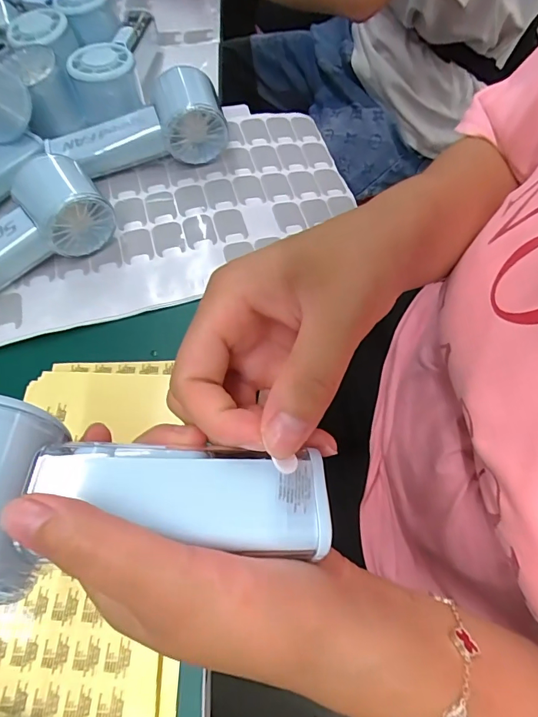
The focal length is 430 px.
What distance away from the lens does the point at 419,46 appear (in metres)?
0.605

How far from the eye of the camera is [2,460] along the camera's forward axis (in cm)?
14.2

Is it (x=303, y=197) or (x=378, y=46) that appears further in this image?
(x=378, y=46)

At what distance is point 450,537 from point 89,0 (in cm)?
56.9

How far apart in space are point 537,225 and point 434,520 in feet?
0.745

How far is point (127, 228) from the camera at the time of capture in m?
0.364

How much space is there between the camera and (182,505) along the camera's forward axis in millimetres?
148

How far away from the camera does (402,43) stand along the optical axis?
66.3cm

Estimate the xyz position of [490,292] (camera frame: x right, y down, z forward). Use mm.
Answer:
(106, -31, 206)

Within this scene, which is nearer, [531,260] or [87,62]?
[531,260]

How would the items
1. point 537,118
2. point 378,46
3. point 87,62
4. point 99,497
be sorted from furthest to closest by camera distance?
point 378,46
point 87,62
point 537,118
point 99,497

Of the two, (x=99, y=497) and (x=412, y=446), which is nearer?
(x=99, y=497)

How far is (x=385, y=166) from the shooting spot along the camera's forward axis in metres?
0.662

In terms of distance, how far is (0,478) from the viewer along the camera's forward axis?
14.0 centimetres

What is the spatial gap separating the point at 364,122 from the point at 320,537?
0.659 m

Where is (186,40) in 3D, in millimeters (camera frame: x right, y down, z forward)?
(-92, -355, 482)

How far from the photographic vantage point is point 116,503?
0.476 ft

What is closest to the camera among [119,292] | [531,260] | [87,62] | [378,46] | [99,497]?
[99,497]

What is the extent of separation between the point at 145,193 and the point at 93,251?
0.237 ft

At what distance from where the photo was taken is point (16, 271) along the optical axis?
33.1cm

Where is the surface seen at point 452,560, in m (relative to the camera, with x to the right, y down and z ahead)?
(0.136, 0.150, 0.319)

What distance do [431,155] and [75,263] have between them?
58.7 cm

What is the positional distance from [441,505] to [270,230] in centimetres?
25.5
